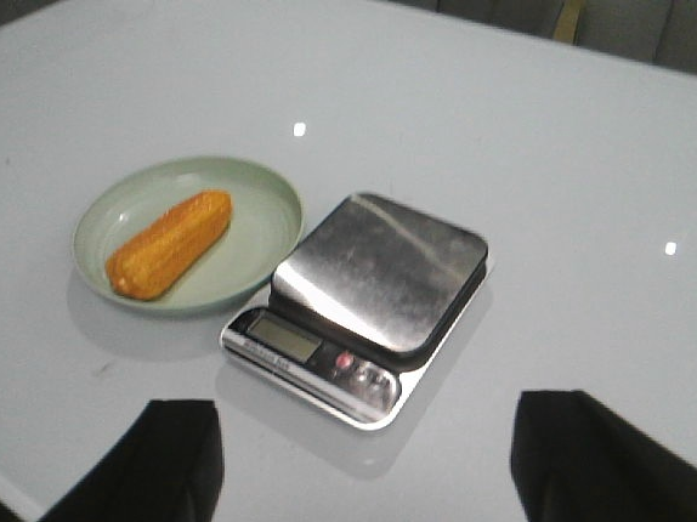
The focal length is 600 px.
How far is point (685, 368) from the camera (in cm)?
44.2
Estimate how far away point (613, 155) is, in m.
0.640
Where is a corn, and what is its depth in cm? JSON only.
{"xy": [153, 260], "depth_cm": 46.8}
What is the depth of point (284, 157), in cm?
64.7
